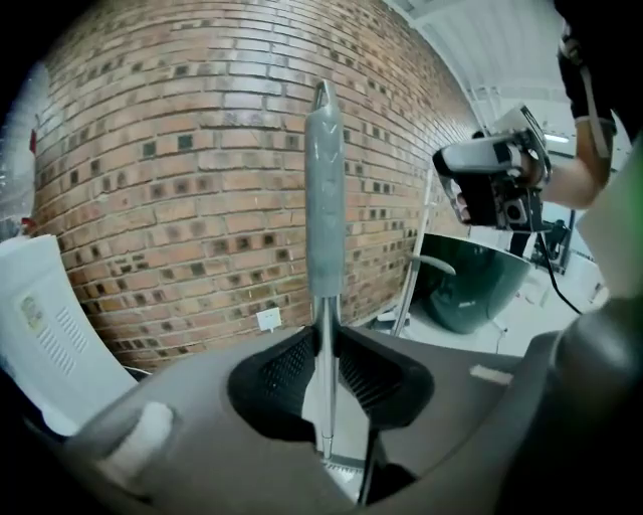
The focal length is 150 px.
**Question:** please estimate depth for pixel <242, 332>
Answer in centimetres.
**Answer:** 51.1 cm

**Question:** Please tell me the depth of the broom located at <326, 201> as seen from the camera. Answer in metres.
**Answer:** 0.086 m

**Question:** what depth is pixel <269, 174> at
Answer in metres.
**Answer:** 0.399 m

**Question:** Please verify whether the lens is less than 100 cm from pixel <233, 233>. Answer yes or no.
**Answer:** yes

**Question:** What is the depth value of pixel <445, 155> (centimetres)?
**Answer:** 9.5 cm

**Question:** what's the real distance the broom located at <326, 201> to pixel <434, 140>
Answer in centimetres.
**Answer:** 126.4 cm

